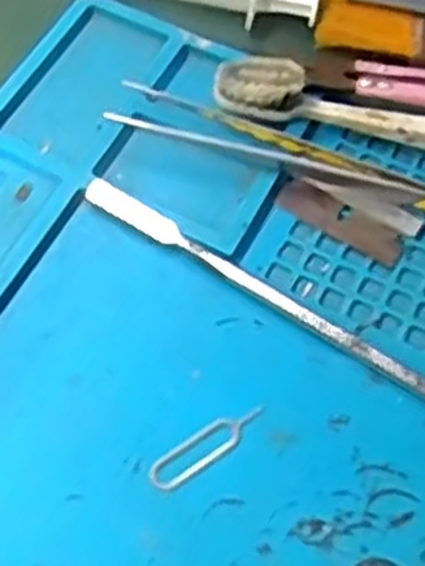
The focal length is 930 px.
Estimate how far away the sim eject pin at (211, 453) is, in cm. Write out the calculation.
Endpoints: (152, 484), (262, 409)
Actual size ≈ 3.3 cm
Apparent size = √((262 − 152)² + (484 − 409)²) = 133 px
Distance from the camera = focal length × actual size ÷ apparent size = 930 × 3.3 ÷ 133 = 23.1 cm
